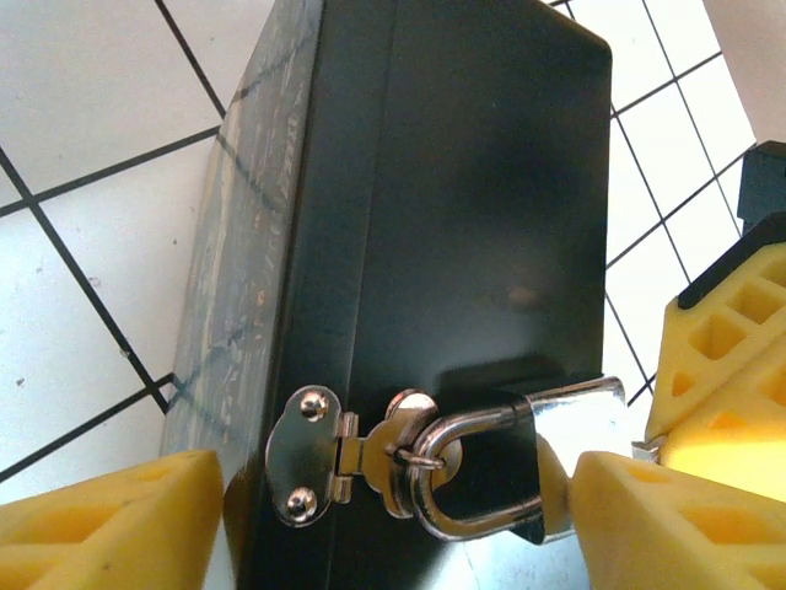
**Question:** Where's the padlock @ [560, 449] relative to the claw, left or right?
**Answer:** right

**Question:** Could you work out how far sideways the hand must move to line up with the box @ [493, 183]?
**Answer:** right: 0.8 inches

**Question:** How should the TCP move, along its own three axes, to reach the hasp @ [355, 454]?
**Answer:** left: 0.3 inches, then up: 0.4 inches, then back: 0.2 inches

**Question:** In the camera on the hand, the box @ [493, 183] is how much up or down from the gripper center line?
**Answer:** up: 1.8 inches

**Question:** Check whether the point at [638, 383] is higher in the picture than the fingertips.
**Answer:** yes

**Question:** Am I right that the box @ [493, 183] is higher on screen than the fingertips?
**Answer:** yes

